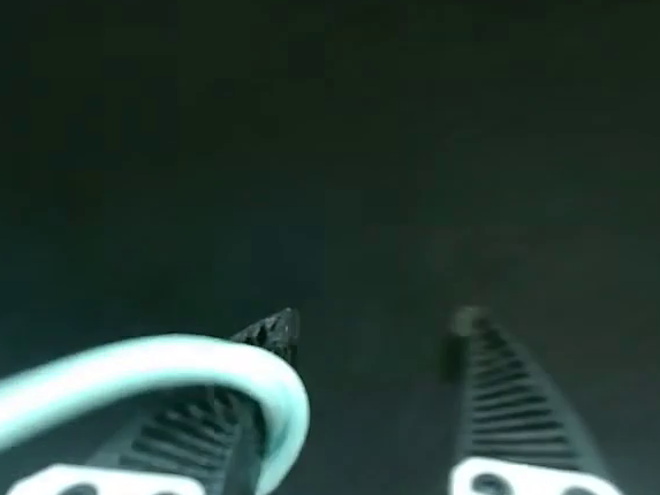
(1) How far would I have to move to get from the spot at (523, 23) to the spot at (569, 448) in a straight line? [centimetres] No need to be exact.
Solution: around 25 centimetres
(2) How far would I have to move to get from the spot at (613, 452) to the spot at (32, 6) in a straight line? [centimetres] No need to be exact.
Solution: around 34 centimetres
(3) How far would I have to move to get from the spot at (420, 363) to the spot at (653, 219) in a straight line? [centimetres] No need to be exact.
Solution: around 13 centimetres
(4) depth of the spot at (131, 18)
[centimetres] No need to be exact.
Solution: around 27 centimetres
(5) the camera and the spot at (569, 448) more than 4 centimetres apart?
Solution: yes
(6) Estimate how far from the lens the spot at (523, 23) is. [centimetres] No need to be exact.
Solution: around 27 centimetres
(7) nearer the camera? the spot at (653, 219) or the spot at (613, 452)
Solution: the spot at (613, 452)
